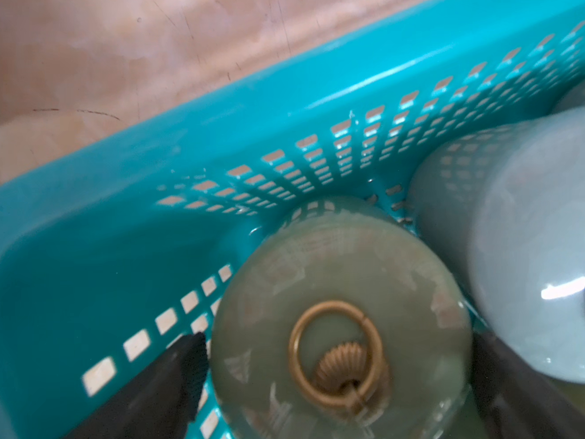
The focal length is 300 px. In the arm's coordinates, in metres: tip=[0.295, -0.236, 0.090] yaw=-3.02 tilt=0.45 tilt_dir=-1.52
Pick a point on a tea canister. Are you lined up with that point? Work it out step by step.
Tea canister: at (343, 329)
Where the gripper would land: (334, 350)
Gap right in the image ≈ 0.003 m
Gap up in the image ≈ 0.014 m
Image right, in the arm's axes = (cos(yaw), sin(yaw)) = (cos(-3.02), sin(-3.02)) = (-0.993, -0.121)
Image up, in the arm's axes = (-sin(yaw), cos(yaw)) = (0.121, -0.993)
Move = gap right · image right + gap up · image up = 0.003 · (-0.993, -0.121) + 0.014 · (0.121, -0.993) = (-0.001, -0.014) m
New position = tip + move = (0.295, -0.236) + (-0.001, -0.014) = (0.294, -0.250) m
Length of the move = √((-0.001)² + (-0.014)²) = 0.014 m
Lined up (within 0.02 m)? 0.014 < 0.02, so yes
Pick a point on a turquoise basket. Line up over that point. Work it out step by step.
Turquoise basket: at (88, 264)
Where the gripper would land: (334, 350)
Gap right in the image ≈ -0.073 m
Gap up in the image ≈ 0.027 m
Image right, in the arm's axes = (cos(yaw), sin(yaw)) = (cos(-3.02), sin(-3.02)) = (-0.993, -0.121)
Image up, in the arm's axes = (-sin(yaw), cos(yaw)) = (0.121, -0.993)
Move = gap right · image right + gap up · image up = -0.073 · (-0.993, -0.121) + 0.027 · (0.121, -0.993) = (0.076, -0.018) m
New position = tip + move = (0.295, -0.236) + (0.076, -0.018) = (0.371, -0.254) m
Length of the move = √(0.076² + (-0.018)²) = 0.078 m
Lined up before the move (within 0.02 m)? 0.078 ≥ 0.02, so no
